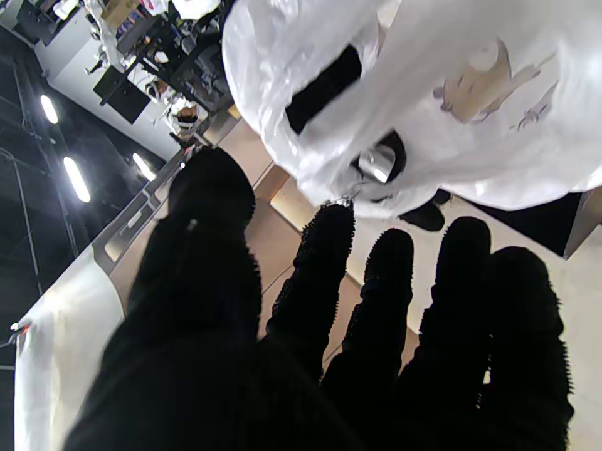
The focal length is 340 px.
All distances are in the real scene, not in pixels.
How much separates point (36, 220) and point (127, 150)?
84.59 inches

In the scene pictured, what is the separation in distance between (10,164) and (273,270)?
4.852m

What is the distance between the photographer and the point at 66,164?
486.2cm

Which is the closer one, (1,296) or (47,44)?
(1,296)

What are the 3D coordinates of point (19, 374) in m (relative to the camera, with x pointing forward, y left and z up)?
(0.969, 0.750, -0.399)

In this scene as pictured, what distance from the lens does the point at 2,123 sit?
15.342 feet

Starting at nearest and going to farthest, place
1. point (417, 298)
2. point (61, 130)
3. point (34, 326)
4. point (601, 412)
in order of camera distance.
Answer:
point (601, 412) < point (417, 298) < point (34, 326) < point (61, 130)

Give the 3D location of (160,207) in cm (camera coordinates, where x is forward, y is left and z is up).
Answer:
(102.8, 40.2, 5.1)

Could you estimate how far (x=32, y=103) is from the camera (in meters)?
5.442

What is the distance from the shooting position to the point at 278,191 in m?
0.906

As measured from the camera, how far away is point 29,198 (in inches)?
160.46

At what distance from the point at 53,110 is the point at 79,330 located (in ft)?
19.337

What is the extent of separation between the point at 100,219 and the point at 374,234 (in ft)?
15.159

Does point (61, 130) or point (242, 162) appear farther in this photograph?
point (61, 130)

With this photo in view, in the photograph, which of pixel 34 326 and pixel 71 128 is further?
pixel 71 128

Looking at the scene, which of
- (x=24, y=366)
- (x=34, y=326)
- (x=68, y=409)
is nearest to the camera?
(x=68, y=409)

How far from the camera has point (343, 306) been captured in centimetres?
63.8

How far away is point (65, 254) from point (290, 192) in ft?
12.673

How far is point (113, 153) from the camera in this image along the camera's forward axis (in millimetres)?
5538

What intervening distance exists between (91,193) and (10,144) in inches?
41.26

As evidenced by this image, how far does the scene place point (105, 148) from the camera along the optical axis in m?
5.515

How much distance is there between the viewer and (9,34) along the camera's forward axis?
602.6cm

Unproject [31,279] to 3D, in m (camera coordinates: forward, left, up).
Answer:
(3.352, 2.466, -0.496)
